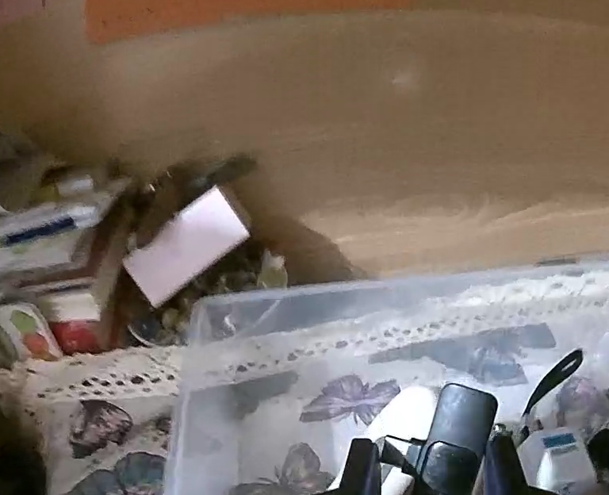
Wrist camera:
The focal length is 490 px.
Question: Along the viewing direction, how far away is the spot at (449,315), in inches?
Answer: about 12.3 inches

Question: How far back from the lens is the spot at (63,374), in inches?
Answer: about 9.9 inches

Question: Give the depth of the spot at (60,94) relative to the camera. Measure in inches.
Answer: about 11.4 inches

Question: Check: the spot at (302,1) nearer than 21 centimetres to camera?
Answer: no

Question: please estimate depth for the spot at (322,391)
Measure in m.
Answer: about 0.279 metres

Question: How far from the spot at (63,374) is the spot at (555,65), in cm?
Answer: about 38.4 centimetres

